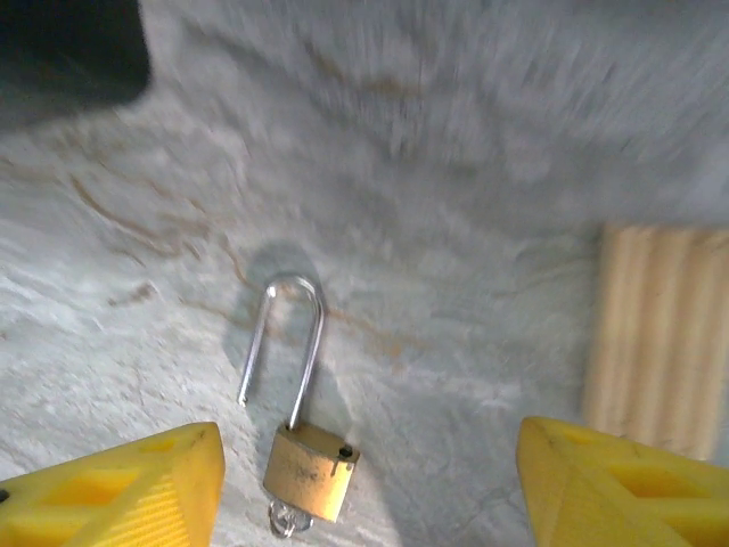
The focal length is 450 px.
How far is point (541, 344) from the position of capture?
132mm

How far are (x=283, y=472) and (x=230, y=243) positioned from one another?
82mm

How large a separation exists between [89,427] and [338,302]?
0.137 m

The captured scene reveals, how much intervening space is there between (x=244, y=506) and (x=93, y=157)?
0.484 feet

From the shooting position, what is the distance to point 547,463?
8.0 centimetres

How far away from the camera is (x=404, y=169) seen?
0.430 feet

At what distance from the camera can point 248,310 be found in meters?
0.158

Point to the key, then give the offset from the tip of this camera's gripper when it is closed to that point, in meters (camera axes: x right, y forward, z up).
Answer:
(285, 522), offset (-0.032, 0.074, -0.059)

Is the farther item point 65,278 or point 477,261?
point 65,278

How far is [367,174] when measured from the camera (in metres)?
0.135

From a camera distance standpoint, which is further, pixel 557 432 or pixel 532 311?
pixel 532 311

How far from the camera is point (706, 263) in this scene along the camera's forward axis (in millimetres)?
111

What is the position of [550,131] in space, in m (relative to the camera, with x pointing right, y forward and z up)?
(0.049, 0.118, 0.038)

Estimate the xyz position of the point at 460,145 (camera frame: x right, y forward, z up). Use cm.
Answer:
(2.6, 12.5, 3.6)

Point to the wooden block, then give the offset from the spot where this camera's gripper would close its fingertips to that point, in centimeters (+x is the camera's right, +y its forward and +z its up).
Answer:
(655,342), offset (7.7, 2.5, 1.7)

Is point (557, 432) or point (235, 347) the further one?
point (235, 347)

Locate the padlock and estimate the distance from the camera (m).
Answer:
(310, 465), 0.151 m

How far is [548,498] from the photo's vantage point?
80 millimetres

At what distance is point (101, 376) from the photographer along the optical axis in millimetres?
186

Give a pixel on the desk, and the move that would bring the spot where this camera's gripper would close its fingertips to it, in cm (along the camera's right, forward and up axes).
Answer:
[456, 228], offset (2.5, 3.8, 4.9)

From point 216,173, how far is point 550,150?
4.09 inches
